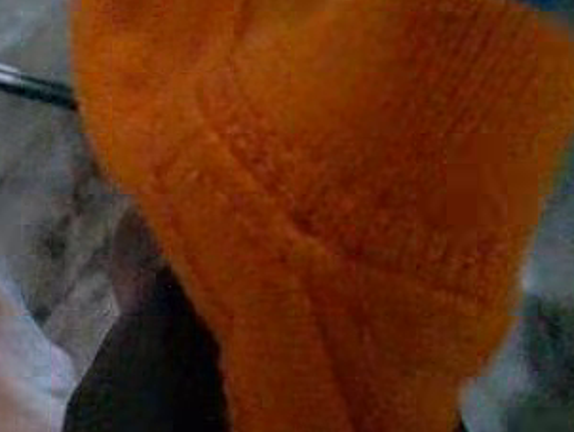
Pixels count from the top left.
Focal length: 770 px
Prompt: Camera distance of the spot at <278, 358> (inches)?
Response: It's roughly 2.3 inches from the lens.

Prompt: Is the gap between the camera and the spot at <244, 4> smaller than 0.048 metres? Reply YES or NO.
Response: NO

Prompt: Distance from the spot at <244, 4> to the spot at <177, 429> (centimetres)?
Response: ~4.3 centimetres

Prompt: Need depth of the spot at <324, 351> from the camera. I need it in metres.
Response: Roughly 0.058 metres from the viewpoint.

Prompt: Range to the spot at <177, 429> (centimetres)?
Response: Depth: 6.0 centimetres.

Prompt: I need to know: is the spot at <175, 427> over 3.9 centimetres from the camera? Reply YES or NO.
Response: YES

